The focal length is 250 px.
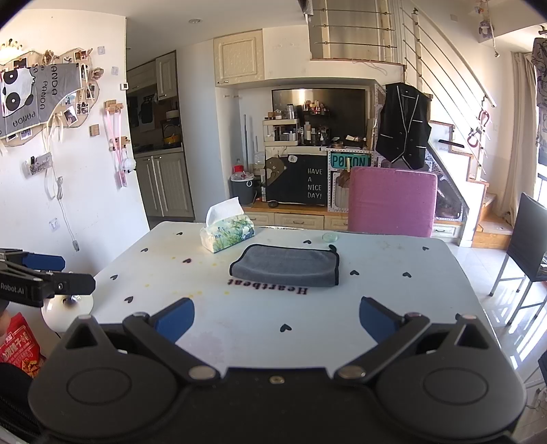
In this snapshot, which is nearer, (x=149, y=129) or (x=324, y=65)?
(x=324, y=65)

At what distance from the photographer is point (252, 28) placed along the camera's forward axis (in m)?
1.612

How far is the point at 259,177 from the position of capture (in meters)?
2.602

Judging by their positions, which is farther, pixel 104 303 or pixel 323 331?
pixel 104 303

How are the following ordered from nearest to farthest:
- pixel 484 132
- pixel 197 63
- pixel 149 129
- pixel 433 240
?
1. pixel 433 240
2. pixel 484 132
3. pixel 197 63
4. pixel 149 129

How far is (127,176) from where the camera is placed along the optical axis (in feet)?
4.227

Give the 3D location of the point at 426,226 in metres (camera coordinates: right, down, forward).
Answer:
(1.245, -0.088, 1.889)

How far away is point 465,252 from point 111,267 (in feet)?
8.918

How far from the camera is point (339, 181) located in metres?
2.149

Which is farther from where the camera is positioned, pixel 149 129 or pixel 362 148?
pixel 149 129

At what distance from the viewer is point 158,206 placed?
280.4 centimetres

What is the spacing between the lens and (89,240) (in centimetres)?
105.5

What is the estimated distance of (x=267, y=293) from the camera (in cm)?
63.1

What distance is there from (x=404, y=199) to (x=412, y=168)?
296 millimetres

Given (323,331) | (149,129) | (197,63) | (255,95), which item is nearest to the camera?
(323,331)

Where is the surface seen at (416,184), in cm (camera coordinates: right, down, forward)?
(110.4, -42.0, 179.2)

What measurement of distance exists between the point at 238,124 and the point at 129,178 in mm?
1567

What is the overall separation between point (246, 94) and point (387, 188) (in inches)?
68.29

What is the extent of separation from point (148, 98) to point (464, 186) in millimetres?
3710

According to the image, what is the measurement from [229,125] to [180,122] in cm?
50.8

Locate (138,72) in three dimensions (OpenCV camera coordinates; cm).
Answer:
(-158.1, -184.4, 209.1)

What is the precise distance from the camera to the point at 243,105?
2.465m

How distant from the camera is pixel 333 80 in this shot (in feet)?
6.192
